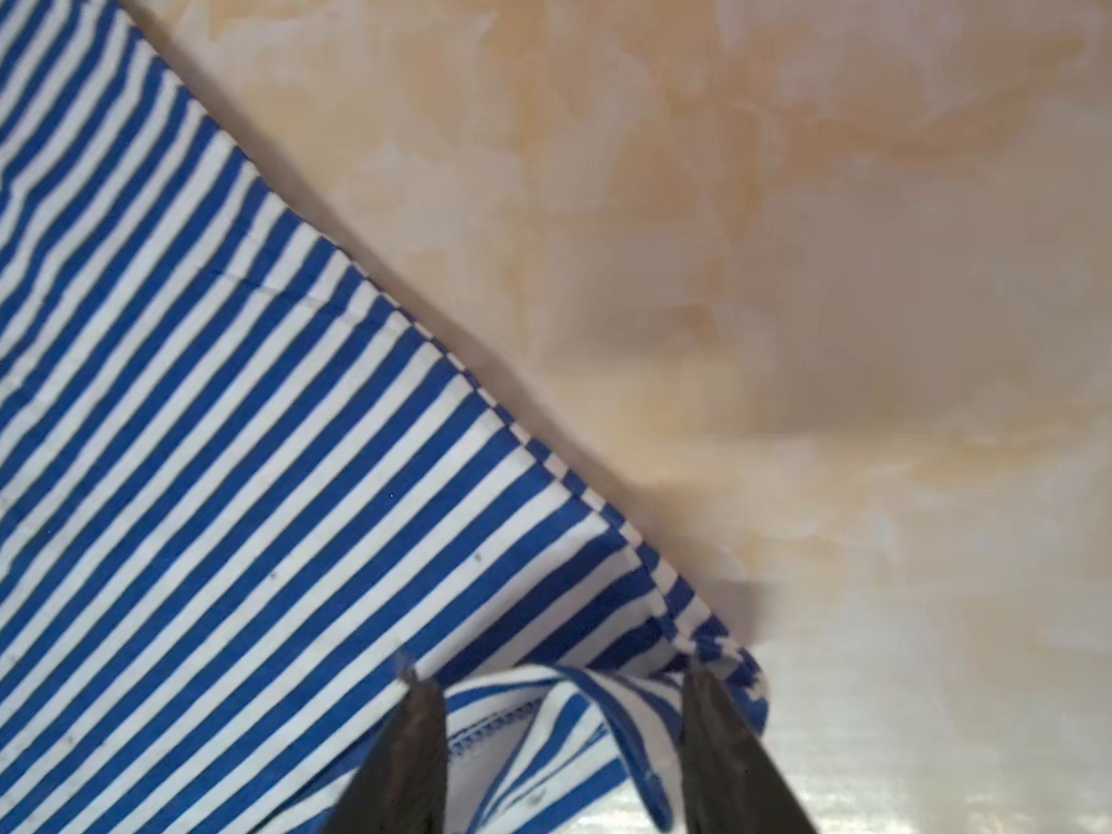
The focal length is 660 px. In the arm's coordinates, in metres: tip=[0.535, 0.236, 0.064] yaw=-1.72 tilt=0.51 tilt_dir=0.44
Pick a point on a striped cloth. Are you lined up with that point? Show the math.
Striped cloth: at (79, 482)
Spot straight below the gripper: (619, 584)
Gap right in the image ~ -0.145 m
Gap up in the image ~ 0.011 m
Image right, in the arm's axes = (cos(yaw), sin(yaw)) = (cos(-1.72), sin(-1.72)) = (-0.149, -0.989)
Image up, in the arm's axes = (-sin(yaw), cos(yaw)) = (0.989, -0.149)
Move = gap right * image right + gap up * image up = -0.145 * (-0.149, -0.989) + 0.011 * (0.989, -0.149) = (0.032, 0.142) m
Goal = tip + move = (0.535, 0.236) + (0.032, 0.142) = (0.567, 0.378) m
Length of the move = sqrt(0.032**2 + 0.142**2) = 0.146 m
Lined up (within 0.02 m)? 0.146 >= 0.02, so no
